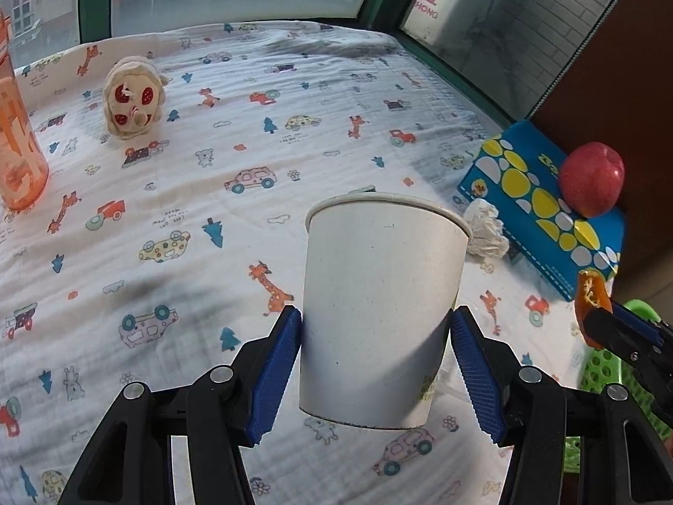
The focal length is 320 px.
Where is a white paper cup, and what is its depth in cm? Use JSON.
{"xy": [384, 258], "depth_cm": 11.0}
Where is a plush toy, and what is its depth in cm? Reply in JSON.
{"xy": [133, 88], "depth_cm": 23.0}
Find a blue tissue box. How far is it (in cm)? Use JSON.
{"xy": [516, 167], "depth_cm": 32.9}
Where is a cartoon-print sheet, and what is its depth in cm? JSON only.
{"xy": [159, 253], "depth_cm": 22.5}
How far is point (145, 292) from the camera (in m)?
0.203
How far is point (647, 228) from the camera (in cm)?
35.8
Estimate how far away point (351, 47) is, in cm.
53.8
